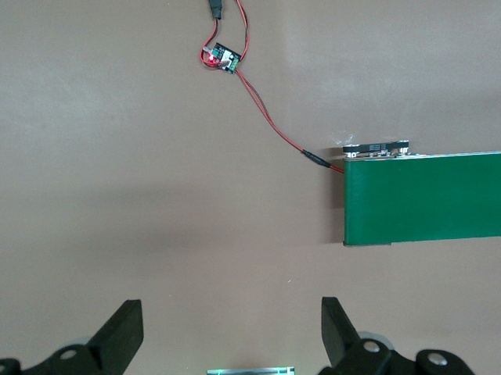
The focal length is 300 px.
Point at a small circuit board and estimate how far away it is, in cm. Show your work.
Location: (227, 58)
Endpoints: (211, 51), (236, 65)
Apparent span = √((236 - 211)² + (65 - 51)²) = 29 px
Actual span ≈ 5.0 cm
Distance = focal length × actual span / apparent span = 300 × 5.0 / 29 = 51.7 cm
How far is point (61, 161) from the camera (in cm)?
57.7
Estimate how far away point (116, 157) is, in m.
0.574
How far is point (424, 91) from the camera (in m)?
0.545
